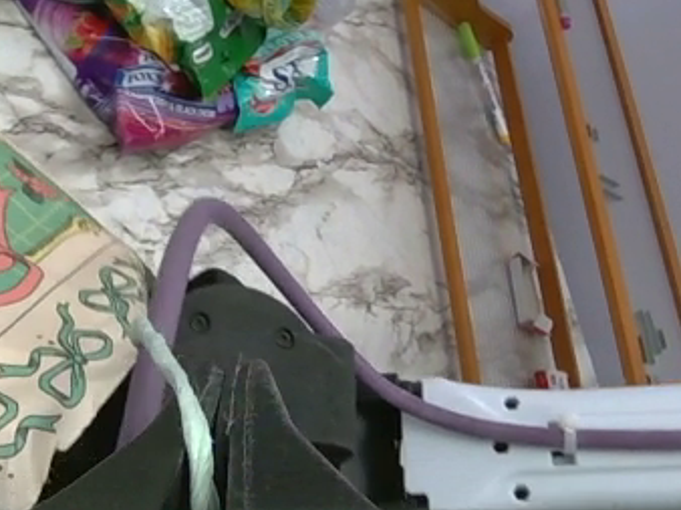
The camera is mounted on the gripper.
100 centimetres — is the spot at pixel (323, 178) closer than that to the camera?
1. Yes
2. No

1

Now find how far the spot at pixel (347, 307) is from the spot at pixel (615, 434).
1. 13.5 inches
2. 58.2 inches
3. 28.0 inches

1

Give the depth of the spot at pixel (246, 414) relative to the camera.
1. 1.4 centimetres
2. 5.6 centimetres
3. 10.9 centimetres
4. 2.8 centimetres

3

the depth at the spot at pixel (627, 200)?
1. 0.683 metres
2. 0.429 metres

1

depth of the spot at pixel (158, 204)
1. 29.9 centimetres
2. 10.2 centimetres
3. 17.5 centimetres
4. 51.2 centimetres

4

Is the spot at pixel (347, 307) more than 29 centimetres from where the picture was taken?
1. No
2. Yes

2

